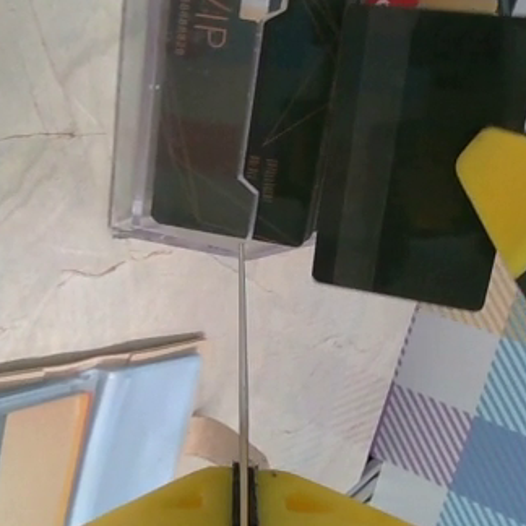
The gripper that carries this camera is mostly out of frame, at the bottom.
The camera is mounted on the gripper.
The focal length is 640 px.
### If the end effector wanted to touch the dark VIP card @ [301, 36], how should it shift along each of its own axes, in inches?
Right 0.7 inches / up 2.0 inches / forward 5.5 inches.

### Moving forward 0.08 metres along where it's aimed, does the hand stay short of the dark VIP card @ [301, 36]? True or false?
True.

